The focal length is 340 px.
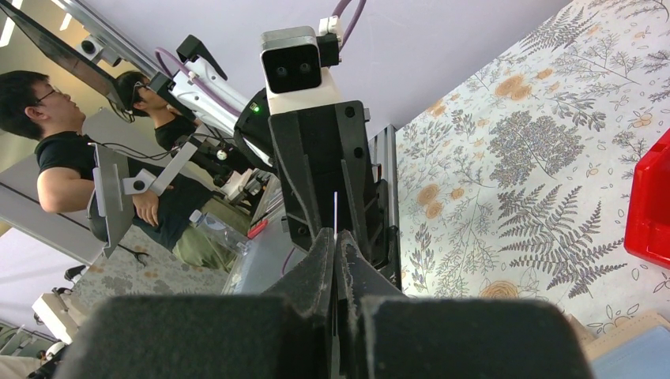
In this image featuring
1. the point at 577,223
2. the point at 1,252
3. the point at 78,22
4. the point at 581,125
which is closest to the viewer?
the point at 577,223

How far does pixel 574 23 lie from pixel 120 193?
34.47 inches

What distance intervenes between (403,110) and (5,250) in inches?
101.70

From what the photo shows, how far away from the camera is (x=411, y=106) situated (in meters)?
0.750

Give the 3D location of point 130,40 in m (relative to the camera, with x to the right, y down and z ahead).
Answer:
(-0.448, -0.330, 0.729)

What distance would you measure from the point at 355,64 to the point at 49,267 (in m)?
2.469

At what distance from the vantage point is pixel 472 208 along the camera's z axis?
43.1cm

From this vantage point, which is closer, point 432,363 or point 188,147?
point 432,363

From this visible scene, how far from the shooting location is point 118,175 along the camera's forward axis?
70.6cm

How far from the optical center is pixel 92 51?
0.723 metres

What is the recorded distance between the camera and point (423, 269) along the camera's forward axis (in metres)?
0.427

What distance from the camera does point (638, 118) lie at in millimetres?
339

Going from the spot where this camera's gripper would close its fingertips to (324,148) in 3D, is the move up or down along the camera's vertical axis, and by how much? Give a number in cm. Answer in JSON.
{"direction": "up", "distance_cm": 5.2}

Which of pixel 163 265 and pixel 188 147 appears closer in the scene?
pixel 188 147

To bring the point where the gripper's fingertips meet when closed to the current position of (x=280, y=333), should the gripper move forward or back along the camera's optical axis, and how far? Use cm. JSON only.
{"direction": "back", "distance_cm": 11.6}

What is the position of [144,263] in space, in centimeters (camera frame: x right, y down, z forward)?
(-116.2, 41.9, 203.0)

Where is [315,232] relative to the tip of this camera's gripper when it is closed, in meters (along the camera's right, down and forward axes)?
(-0.013, 0.006, 0.066)

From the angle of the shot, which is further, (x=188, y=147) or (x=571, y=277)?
(x=188, y=147)

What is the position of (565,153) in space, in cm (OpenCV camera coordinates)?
(25.4, -4.5, 37.8)

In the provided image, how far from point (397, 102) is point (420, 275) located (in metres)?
0.444

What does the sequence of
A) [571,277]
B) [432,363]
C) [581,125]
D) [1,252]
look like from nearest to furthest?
[432,363] < [571,277] < [581,125] < [1,252]

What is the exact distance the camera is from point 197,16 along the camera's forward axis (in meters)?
0.669

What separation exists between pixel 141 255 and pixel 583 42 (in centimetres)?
226.5

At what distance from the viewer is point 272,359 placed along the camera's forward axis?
0.103 ft

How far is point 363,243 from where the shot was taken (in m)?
0.206

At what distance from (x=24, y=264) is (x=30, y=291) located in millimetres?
179

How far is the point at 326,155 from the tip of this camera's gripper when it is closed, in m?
0.124
